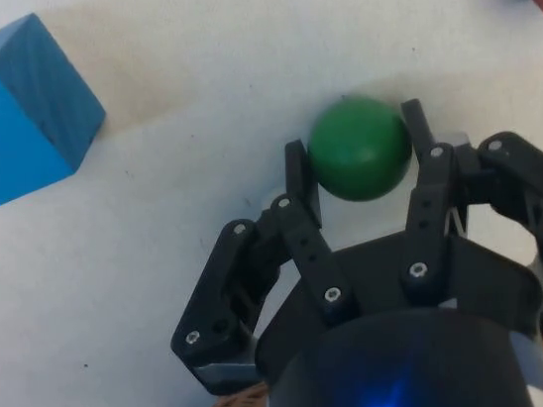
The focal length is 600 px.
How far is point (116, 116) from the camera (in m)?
0.265
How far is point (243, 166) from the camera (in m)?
0.281
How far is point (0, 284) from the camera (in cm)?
33.3
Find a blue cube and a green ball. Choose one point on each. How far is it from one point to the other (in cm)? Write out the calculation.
Blue cube: at (36, 115), depth ≈ 21.5 cm
Green ball: at (360, 148), depth ≈ 23.0 cm
Difference across the image ≈ 11.7 cm
Depth difference = 23.0 - 21.5 = 1.5 cm
Distance = √(difference across the image² + depth difference²) = √(11.7² + 1.5²) = 11.8 cm
